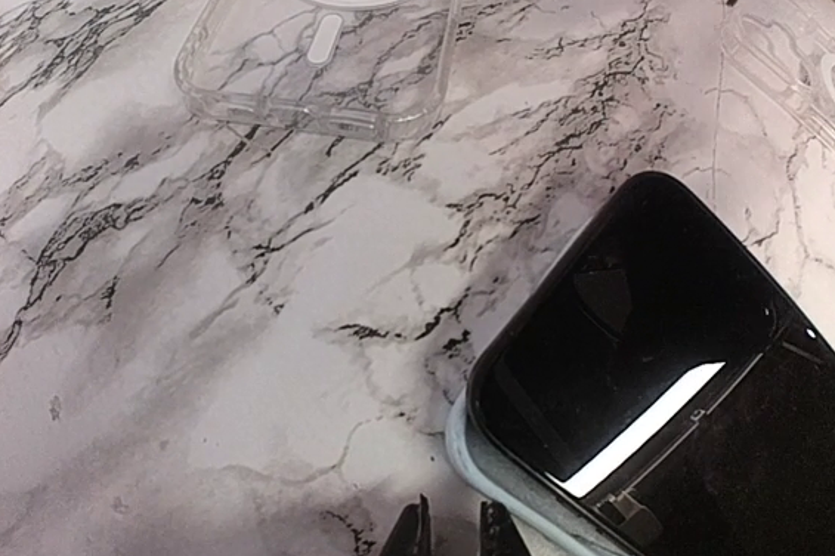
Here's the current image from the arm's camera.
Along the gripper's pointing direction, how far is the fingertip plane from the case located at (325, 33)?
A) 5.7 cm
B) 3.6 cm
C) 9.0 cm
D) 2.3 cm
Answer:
C) 9.0 cm
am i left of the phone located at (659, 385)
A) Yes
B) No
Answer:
A) Yes
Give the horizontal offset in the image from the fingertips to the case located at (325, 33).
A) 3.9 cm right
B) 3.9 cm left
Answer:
B) 3.9 cm left
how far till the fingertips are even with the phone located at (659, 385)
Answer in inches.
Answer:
0.5 in
